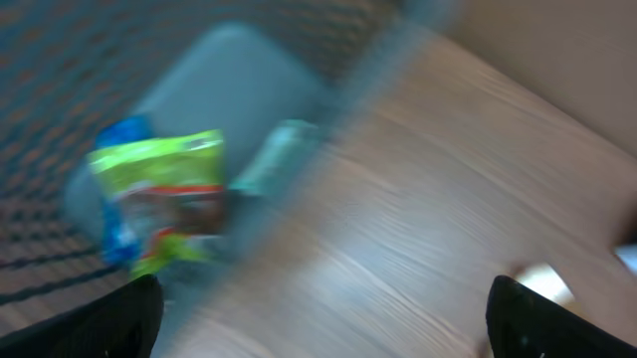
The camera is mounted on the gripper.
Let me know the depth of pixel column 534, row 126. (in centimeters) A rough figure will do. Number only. 50
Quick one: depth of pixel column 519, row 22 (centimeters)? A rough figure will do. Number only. 45
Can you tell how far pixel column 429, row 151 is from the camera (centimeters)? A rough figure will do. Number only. 49
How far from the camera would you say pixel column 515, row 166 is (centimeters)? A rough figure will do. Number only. 49
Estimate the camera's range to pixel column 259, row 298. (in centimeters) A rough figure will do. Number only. 44
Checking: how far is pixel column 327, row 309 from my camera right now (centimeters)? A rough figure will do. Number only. 44
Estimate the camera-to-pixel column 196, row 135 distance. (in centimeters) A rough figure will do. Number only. 44
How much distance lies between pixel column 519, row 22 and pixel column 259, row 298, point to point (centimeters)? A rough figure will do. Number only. 53
